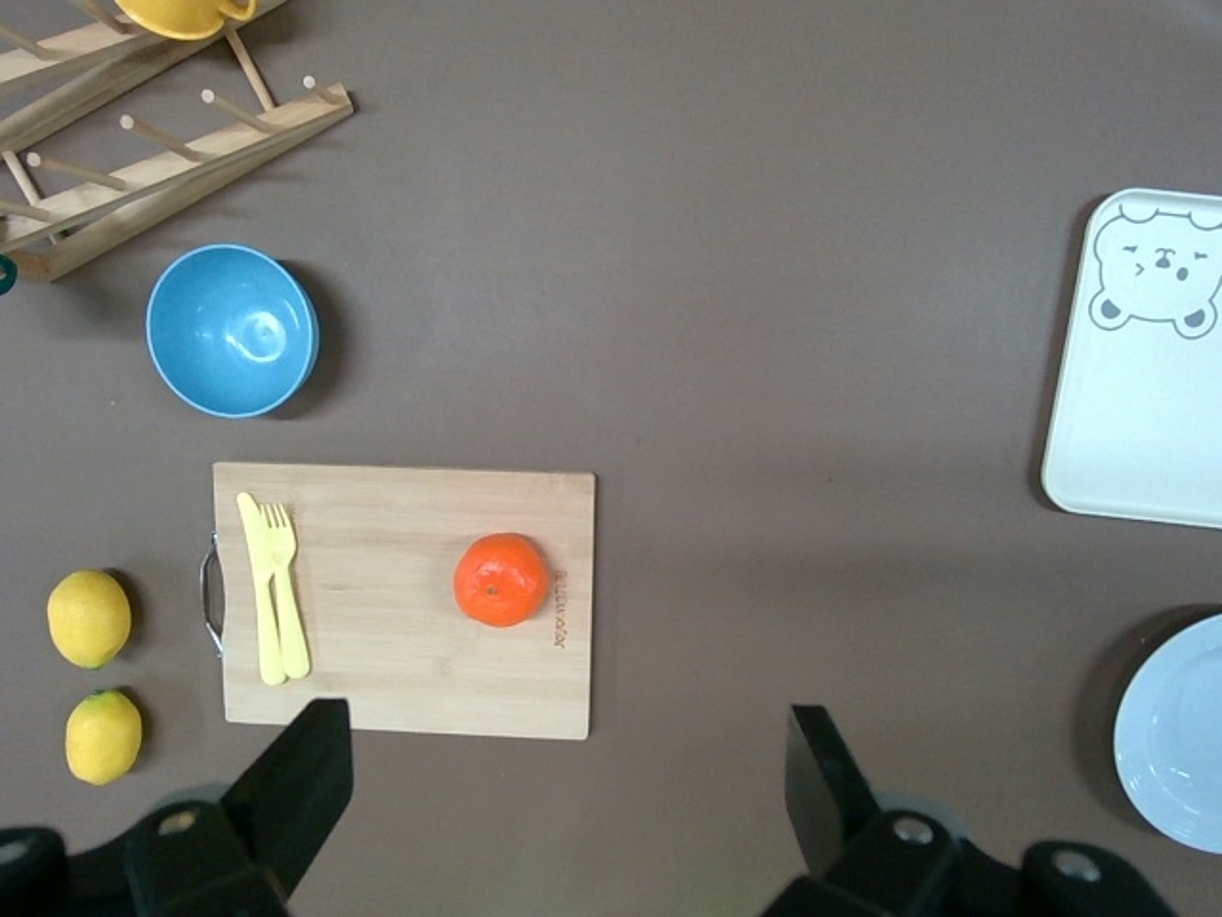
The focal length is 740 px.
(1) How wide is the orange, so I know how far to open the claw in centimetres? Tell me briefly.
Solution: Around 7.7 cm across.
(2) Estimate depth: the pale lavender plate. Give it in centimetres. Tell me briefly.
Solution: It's about 63.8 cm away.
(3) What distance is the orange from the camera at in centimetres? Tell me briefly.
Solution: Maybe 57.9 cm.
